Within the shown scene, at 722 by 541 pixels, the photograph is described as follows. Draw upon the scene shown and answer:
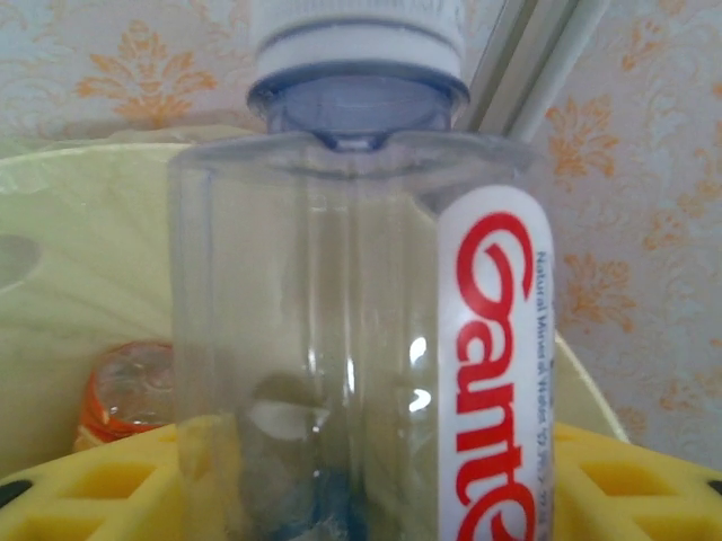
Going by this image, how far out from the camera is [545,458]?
0.060 metres

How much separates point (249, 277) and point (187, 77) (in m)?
0.187

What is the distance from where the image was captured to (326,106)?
64 mm

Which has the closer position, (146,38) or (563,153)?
(146,38)

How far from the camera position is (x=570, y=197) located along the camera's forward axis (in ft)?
0.898

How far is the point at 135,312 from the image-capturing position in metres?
0.214

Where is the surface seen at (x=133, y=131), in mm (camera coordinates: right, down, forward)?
(-116, -68, 219)

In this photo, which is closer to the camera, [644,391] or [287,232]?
[287,232]

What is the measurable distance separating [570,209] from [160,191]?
0.233 meters

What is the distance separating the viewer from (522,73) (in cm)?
25.3

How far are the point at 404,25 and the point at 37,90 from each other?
196mm

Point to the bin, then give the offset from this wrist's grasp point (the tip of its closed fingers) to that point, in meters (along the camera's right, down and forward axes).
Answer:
(79, 259), offset (-0.118, -0.038, 0.086)

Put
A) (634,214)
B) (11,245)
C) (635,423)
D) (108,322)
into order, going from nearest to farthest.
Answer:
(11,245), (108,322), (634,214), (635,423)

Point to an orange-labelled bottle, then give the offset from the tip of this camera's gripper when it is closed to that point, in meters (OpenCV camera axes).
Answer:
(130, 395), offset (-0.115, 0.027, 0.119)

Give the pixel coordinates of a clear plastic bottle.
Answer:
[328, 293]

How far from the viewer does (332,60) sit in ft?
0.206

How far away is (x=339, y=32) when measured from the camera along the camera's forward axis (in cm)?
6.3

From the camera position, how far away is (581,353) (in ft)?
0.962

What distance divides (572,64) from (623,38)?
0.030 m

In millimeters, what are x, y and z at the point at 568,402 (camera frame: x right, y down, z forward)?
(66, 44, 142)
